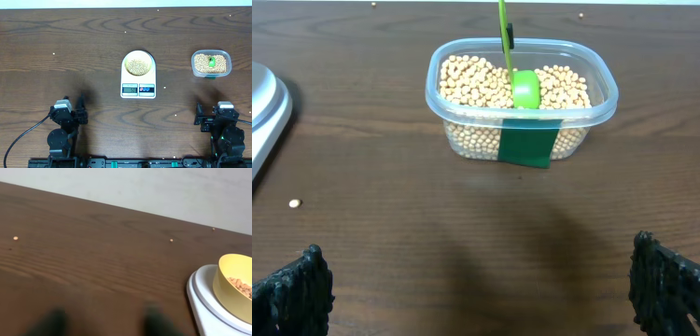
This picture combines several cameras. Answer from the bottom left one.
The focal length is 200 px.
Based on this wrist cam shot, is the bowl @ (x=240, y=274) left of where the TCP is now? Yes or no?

no

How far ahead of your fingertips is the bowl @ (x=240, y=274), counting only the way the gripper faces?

8.4 inches

